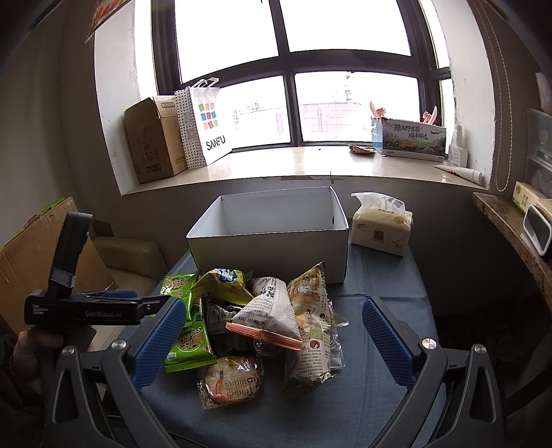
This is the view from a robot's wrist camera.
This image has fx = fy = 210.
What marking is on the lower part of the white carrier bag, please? Dark printed lettering
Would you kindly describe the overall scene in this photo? A gripper with two grey fingers is over a dark blue-grey surface holding several packaged items and an open bin. Behind it is a wide, dark-framed window with boxes and other things on its sill. More cardboard and some shelving can be seen at the sides of the room.
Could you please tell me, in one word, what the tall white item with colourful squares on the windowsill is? Bag
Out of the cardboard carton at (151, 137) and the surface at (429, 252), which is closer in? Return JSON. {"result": "surface at (429, 252)"}
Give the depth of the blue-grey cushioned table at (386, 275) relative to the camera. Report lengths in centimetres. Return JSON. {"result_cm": 38.1}
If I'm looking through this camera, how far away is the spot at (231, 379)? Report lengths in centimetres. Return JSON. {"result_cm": 23.5}
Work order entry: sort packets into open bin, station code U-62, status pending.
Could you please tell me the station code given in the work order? U-62
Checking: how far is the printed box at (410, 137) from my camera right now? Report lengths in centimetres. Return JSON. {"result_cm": 64.6}
